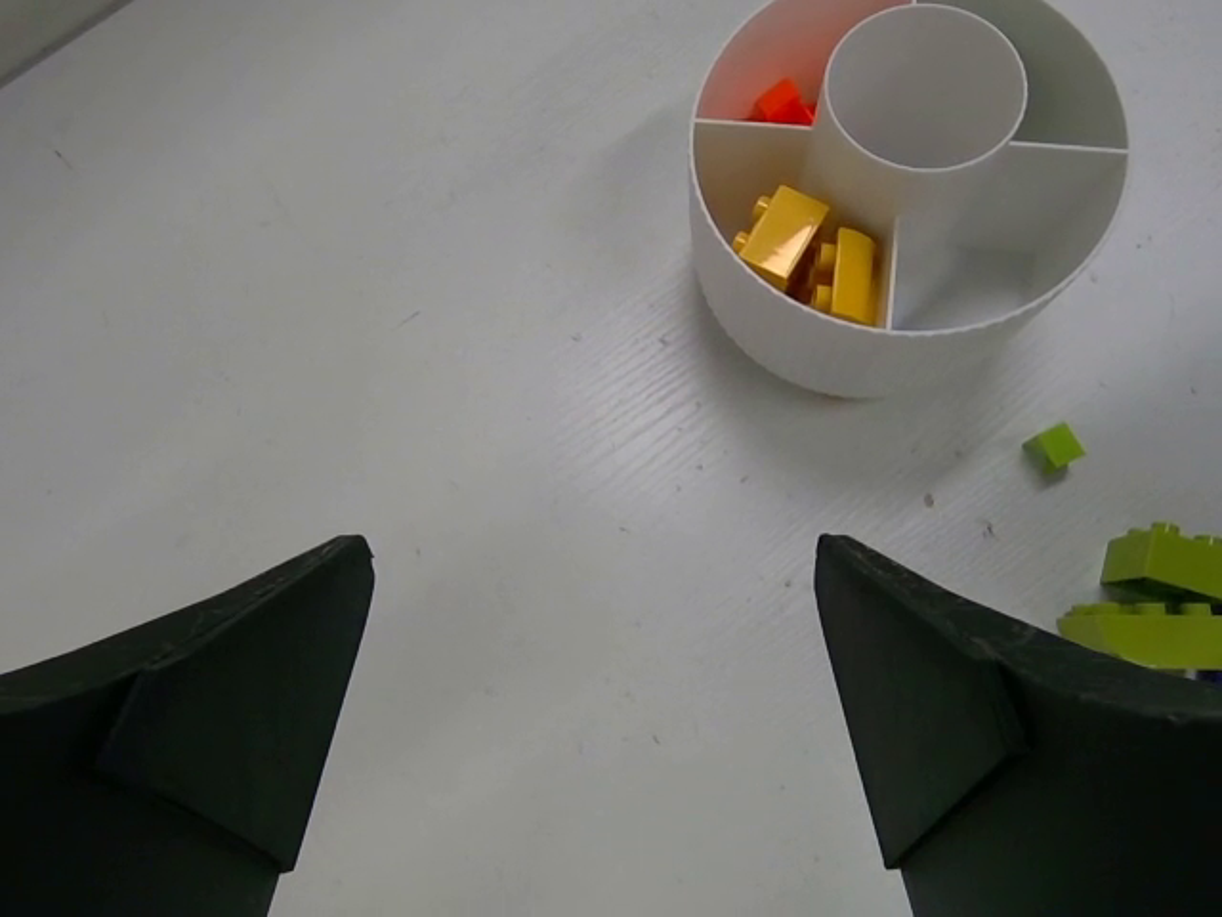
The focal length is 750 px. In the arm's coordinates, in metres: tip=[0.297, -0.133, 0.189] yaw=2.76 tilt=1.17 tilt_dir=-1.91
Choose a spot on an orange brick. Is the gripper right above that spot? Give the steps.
Orange brick: pixel (781, 100)
Where the gripper would land: (649, 619)
Gap right in the picture ≈ 0.064 m
Gap up in the picture ≈ 0.212 m
Picture right, in the arm's axes = (cos(yaw), sin(yaw)) = (cos(2.76), sin(2.76)) = (-0.928, 0.372)
Picture up, in the arm's axes = (-sin(yaw), cos(yaw)) = (-0.372, -0.928)
Move = gap right * picture right + gap up * picture up = 0.064 * (-0.928, 0.372) + 0.212 * (-0.372, -0.928) = (-0.138, -0.173) m
New position = tip + move = (0.297, -0.133) + (-0.138, -0.173) = (0.159, -0.306) m
Distance to move = sqrt((-0.138)^2 + (-0.173)^2) = 0.221 m
Lined up (within 0.02 m)? 0.221 >= 0.02, so no
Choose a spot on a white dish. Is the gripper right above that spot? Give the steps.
White dish: pixel (841, 352)
Where the gripper would land: (649, 619)
Gap right in the picture ≈ 0.073 m
Gap up in the picture ≈ 0.085 m
Picture right, in the arm's axes = (cos(yaw), sin(yaw)) = (cos(2.76), sin(2.76)) = (-0.928, 0.372)
Picture up, in the arm's axes = (-sin(yaw), cos(yaw)) = (-0.372, -0.928)
Move = gap right * picture right + gap up * picture up = 0.073 * (-0.928, 0.372) + 0.085 * (-0.372, -0.928) = (-0.099, -0.052) m
New position = tip + move = (0.297, -0.133) + (-0.099, -0.052) = (0.198, -0.185) m
Distance to move = sqrt((-0.099)^2 + (-0.052)^2) = 0.112 m
Lined up (within 0.02 m)? 0.112 >= 0.02, so no
